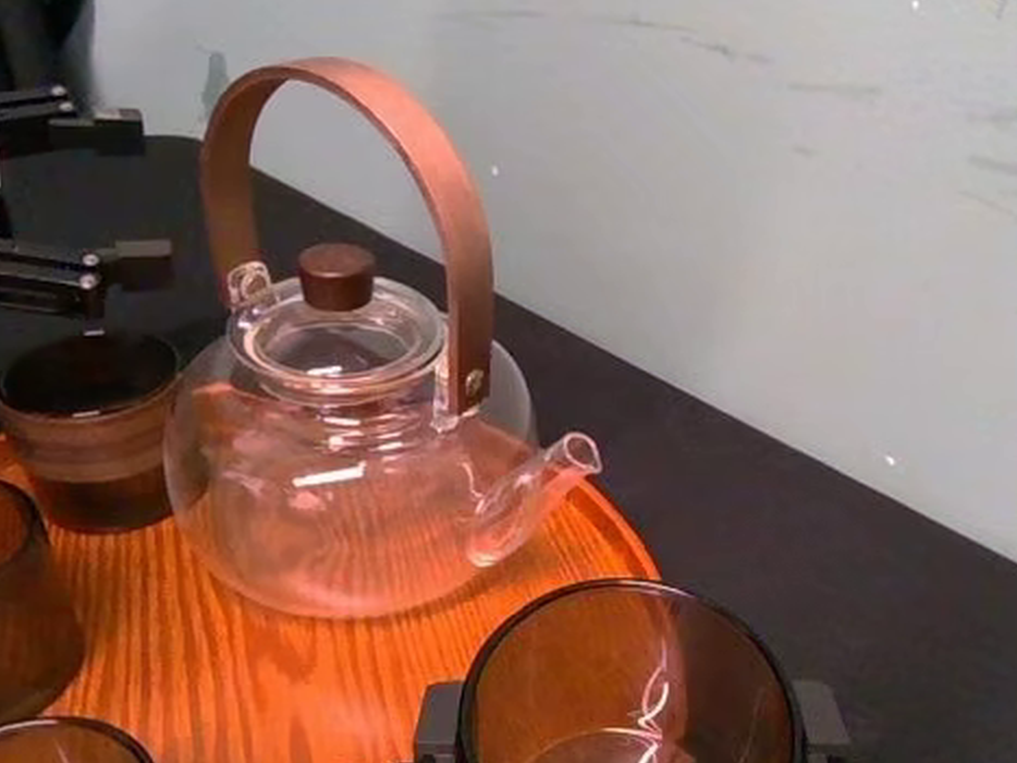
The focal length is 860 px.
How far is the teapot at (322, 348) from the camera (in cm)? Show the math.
Real span ≈ 18.6 cm
Edges: (213, 114), (438, 595)
Span in the image = √((438 - 213)² + (595 - 114)²) = 531 px
Depth = focal length · real span / span in the image = 860 · 18.6 / 531 = 30.1 cm
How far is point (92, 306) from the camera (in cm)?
30.2
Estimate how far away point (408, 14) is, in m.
0.540
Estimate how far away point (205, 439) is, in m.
0.304
